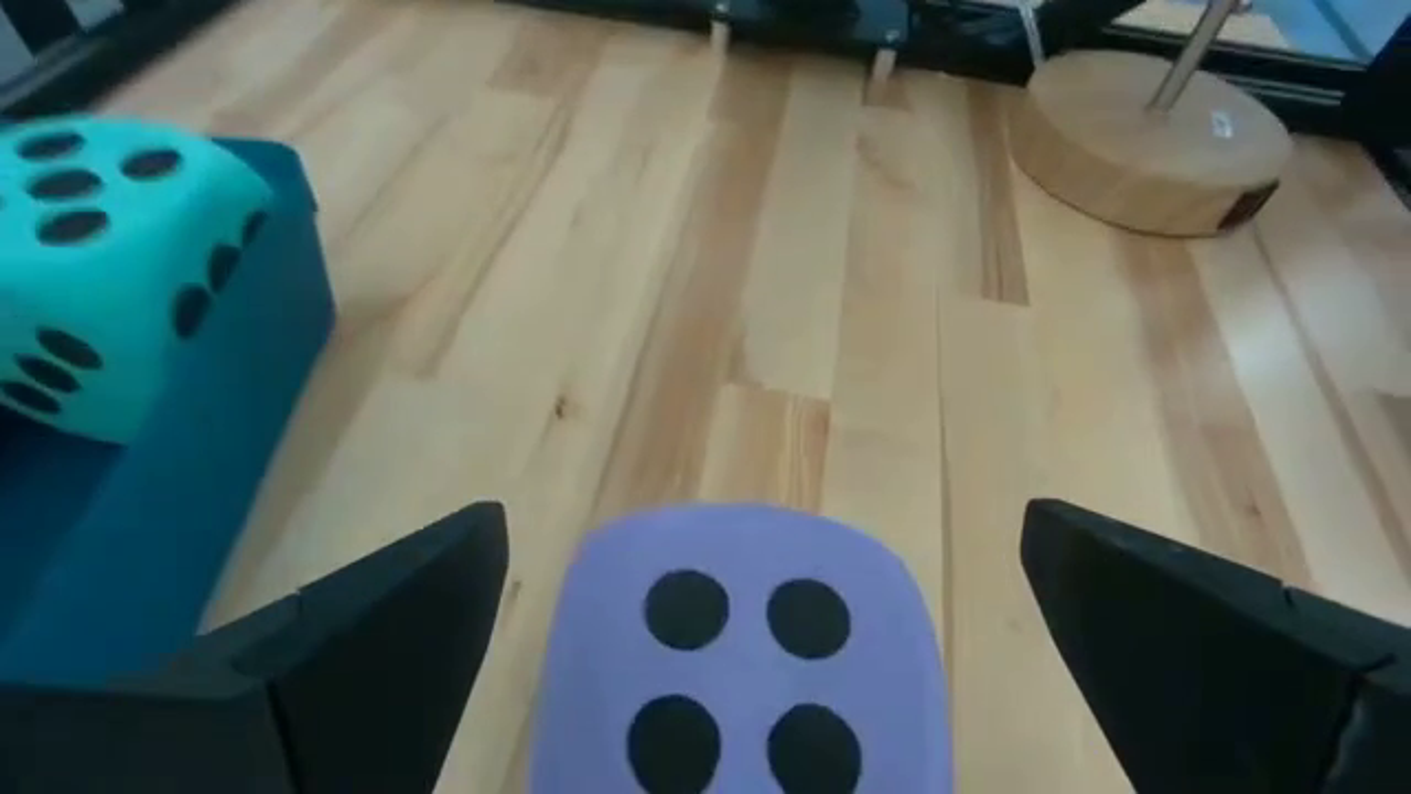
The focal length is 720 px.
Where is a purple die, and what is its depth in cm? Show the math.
Position in the image: (746, 680)
Opposite edges: (550, 649), (935, 649)
Apparent size = 935 − 550 = 385 px
True size ≈ 7.7 cm
Distance = focal length × true size / apparent size = 720 × 7.7 / 385 = 14.4 cm
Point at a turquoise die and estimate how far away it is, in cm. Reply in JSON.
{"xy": [135, 206], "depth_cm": 20.4}
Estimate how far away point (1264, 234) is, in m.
0.379
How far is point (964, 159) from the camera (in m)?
0.402
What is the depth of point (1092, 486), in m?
0.269
